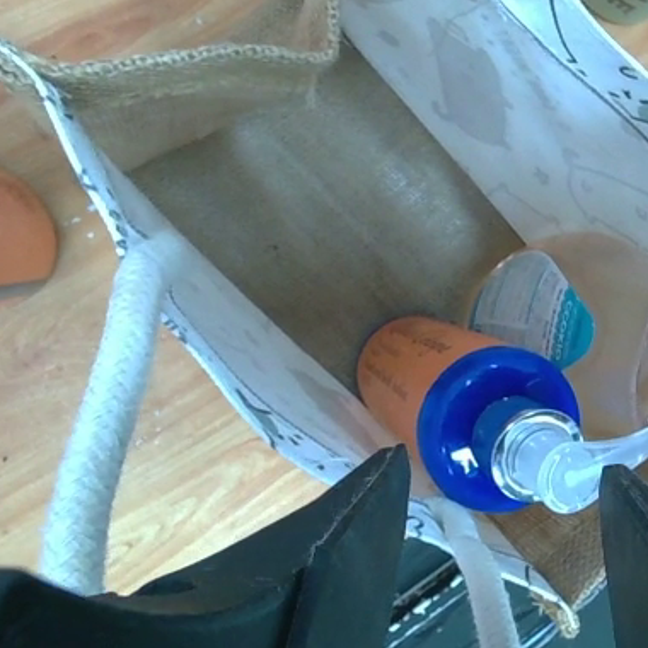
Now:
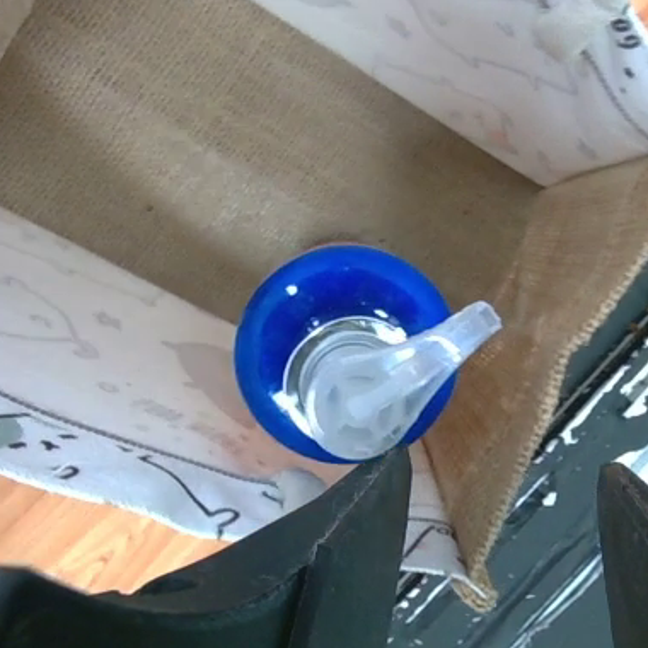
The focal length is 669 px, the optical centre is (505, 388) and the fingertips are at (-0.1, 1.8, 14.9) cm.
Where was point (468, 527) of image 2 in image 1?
[570, 573]
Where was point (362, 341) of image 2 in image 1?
[557, 429]
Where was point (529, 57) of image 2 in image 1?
[647, 235]
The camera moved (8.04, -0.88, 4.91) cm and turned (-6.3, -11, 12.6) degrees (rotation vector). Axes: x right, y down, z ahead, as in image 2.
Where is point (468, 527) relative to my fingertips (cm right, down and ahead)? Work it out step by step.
Same point in image 1: (570, 573)
Lens distortion: small
Corrected for the turn = (570, 573) rotated by (6.3, 11, -12.6) degrees = (732, 469)
Shift in x = 732 - 468 = 264 px
Pixels from centre = 732 - 505 = 227 px
Depth = (focal length * move right - pixels from centre * move ahead) / shift = (669 * 8.04 - 227 * 4.91) / 264 = (5378.76 - 1114.57) / 264 = 4264.19 / 264 = 16.2 cm
Right of the camera = (x - centre x) * depth / focal length = (468 - 505) * 16.2 / 669 = -0.9 cm
Down from the camera = (y - centre y) * depth / focal length = (527 - 388) * 16.2 / 669 = 3.4 cm
From the fingertips = (right, down, depth) - fingertips = (-0.9, 3.4, 16.2) - (-0.1, 1.8, 14.9) = (-0.8, 1.6, 1.3) cm
Between the fingers? no
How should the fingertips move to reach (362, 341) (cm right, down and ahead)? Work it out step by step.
Same point in image 1: (557, 429)
Lens distortion: small
Corrected for the turn = (557, 429) rotated by (6.3, 11, -12.6) degrees = (689, 329)
Shift in x = 689 - 362 = 327 px
Pixels from centre = 689 - 505 = 184 px
Depth = (focal length * move right - pixels from centre * move ahead) / shift = (669 * 8.04 - 184 * 4.91) / 327 = (5378.76 - 903.44) / 327 = 4475.32 / 327 = 13.7 cm
Right of the camera = (x - centre x) * depth / focal length = (362 - 505) * 13.7 / 669 = -2.9 cm
Down from the camera = (y - centre y) * depth / focal length = (341 - 388) * 13.7 / 669 = -1.0 cm
From the fingertips = (right, down, depth) - fingertips = (-2.9, -1.0, 13.7) - (-0.1, 1.8, 14.9) = (-2.8, -2.8, -1.2) cm
Between the fingers? no
